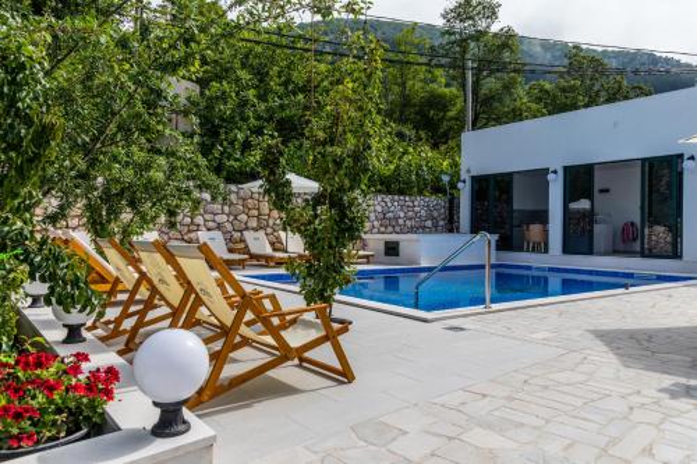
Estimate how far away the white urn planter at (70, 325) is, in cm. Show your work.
Edges: (62, 308), (62, 343)
Physical size ≈ 23.2 cm
Size in the image = 343 - 308 = 35 px
Focal length ≈ 550 px
Depth = focal length * physical size / size in the image = 550 * 23.2 / 35 = 364.6 cm
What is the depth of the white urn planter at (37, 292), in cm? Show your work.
Edges: (35, 280), (35, 307)
Physical size ≈ 23.9 cm
Size in the image = 307 - 280 = 27 px
Depth = focal length * physical size / size in the image = 550 * 23.9 / 27 = 486.9 cm
